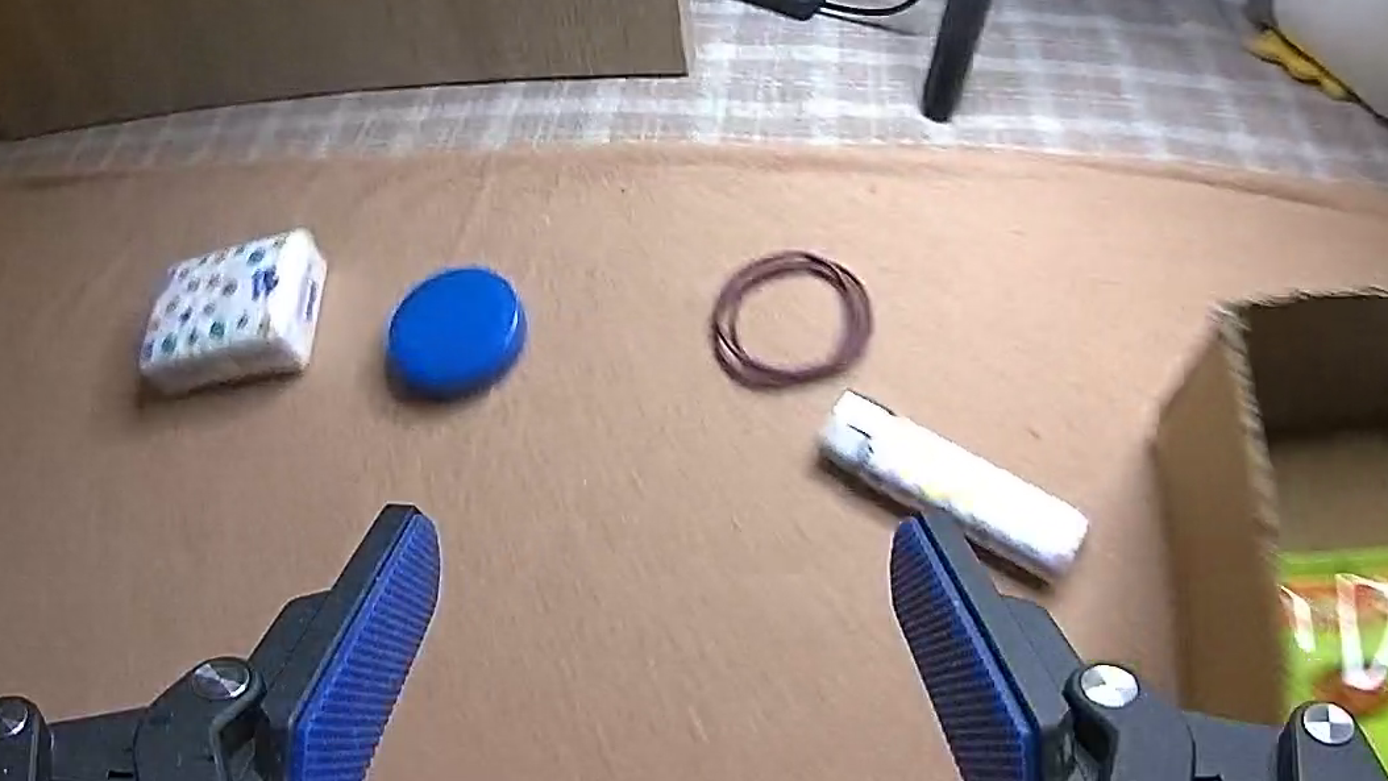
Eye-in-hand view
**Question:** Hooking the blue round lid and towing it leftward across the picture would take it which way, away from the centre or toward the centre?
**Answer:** Away from the centre.

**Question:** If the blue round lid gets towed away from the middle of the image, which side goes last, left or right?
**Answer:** Right.

